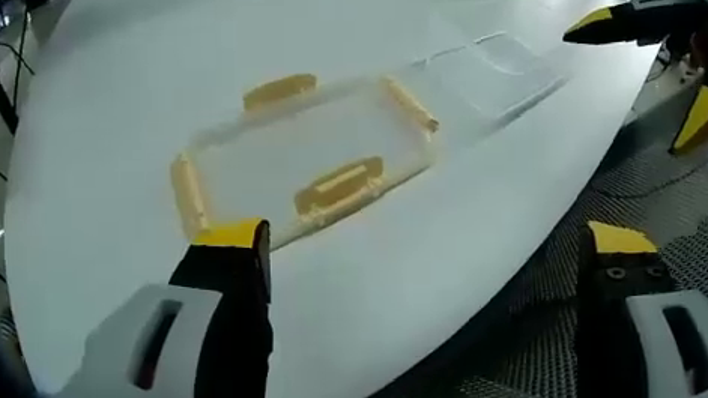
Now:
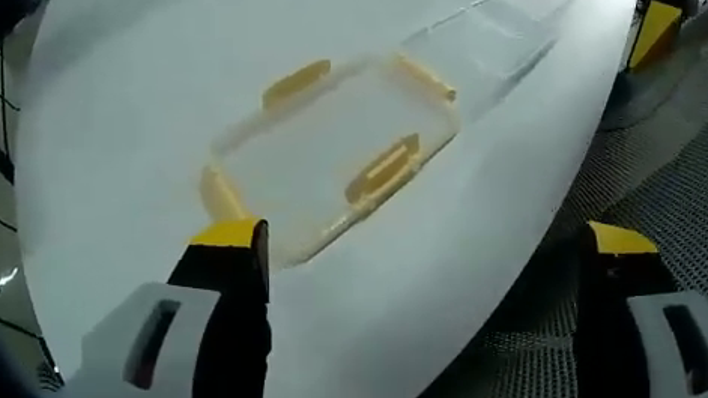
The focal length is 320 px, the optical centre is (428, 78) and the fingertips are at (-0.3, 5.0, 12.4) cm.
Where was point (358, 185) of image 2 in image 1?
[308, 196]
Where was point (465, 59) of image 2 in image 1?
[457, 92]
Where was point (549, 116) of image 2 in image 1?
[538, 161]
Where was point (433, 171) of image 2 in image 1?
[396, 198]
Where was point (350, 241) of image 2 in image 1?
[297, 252]
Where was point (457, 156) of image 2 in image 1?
[426, 187]
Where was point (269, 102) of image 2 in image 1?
[250, 105]
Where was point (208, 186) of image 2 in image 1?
[177, 174]
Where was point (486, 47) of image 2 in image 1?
[482, 82]
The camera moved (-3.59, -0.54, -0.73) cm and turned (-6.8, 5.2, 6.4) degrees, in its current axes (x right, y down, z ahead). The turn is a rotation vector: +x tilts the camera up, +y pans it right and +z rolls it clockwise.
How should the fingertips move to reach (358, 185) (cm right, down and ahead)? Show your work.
Match in image 1: (308, 196)
Lens distortion: too large to triangulate
Estimated depth ≈ 16.9 cm
Right of the camera ≈ -3.9 cm
Down from the camera ≈ 6.0 cm
From the fingertips = (right, down, depth) - fingertips = (-3.9, 6.0, 16.9) - (-0.3, 5.0, 12.4) = (-3.6, 1.0, 4.5) cm
Is that point where the fingertips would close? no
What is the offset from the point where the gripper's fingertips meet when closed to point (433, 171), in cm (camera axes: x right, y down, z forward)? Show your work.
Match in image 1: (396, 198)
Lens distortion: small
Corrected for the turn = (396, 198) rotated by (6.8, -5.2, -6.4) degrees = (379, 162)
Shift in x = 379 - 433 = -54 px
Pixels from centre = 379 - 428 = -49 px
Depth = (focal length · move right - pixels from centre · move ahead) / shift = (320 · (-3.59) - (-49) · (-0.73)) / (-54) = (-1148.8 - 35.77) / (-54) = -1184.57 / (-54) = 21.9 cm
Right of the camera ≈ 0.4 cm
Down from the camera ≈ 6.6 cm
From the fingertips = (right, down, depth) - fingertips = (0.4, 6.6, 21.9) - (-0.3, 5.0, 12.4) = (0.7, 1.6, 9.5) cm
Is that point where the fingertips would close? no
